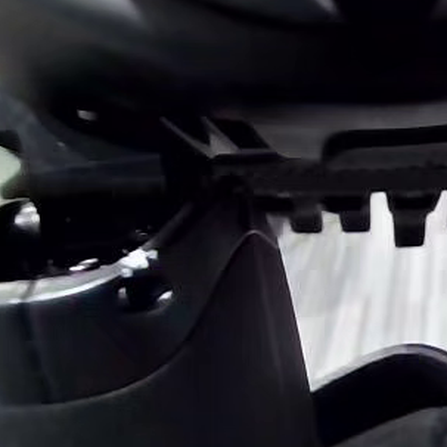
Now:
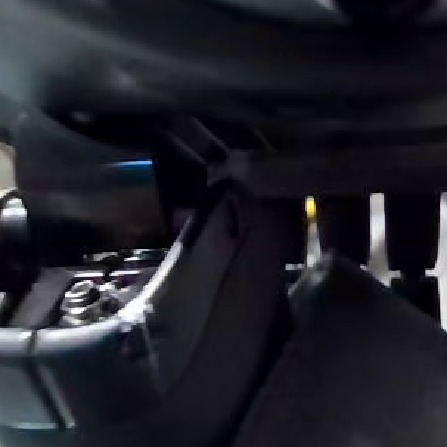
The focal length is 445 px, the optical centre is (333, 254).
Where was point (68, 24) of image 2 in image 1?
on the gripper
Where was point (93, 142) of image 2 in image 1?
on the gripper
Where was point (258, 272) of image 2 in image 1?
moved
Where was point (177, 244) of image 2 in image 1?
moved
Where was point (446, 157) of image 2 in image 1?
on the gripper
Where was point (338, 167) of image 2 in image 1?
on the gripper
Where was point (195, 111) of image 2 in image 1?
on the gripper
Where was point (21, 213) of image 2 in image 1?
on the gripper
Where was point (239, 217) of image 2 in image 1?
on the gripper
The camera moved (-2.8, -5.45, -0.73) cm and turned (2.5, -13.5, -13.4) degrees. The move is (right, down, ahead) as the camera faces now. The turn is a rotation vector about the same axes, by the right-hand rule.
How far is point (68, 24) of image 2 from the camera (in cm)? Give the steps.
Same point in image 1: it moves with the camera, so can't triangulate
Estimated depth ~ 4.5 cm
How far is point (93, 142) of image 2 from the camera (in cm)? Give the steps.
Same point in image 1: it moves with the camera, so can't triangulate
Estimated depth ~ 5.6 cm
